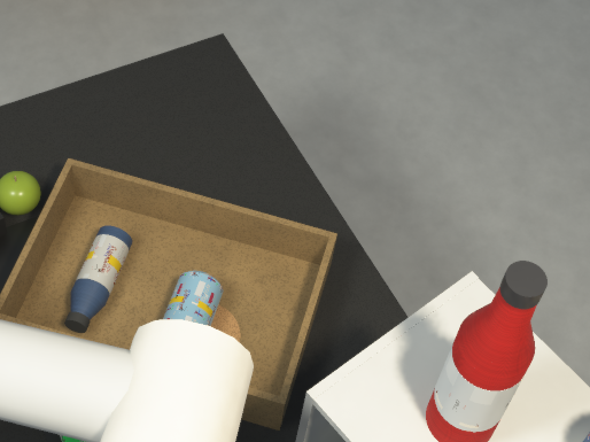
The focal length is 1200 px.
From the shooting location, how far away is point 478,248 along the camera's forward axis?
2.428 m

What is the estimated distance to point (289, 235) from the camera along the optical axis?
63.40 inches

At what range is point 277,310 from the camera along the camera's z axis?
1.601 metres

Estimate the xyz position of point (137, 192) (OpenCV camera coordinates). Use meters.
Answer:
(-0.215, -0.039, 1.626)

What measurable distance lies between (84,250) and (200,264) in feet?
0.520

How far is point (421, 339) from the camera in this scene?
1076 mm

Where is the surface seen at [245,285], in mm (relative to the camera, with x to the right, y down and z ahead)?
(-67, 87, 1618)

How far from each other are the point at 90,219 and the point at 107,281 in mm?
133

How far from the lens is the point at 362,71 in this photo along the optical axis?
266.9 cm

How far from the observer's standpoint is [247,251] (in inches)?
64.90

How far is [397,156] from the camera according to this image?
8.340 ft

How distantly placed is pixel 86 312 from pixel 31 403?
0.587 m

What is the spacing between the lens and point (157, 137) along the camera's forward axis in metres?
1.750
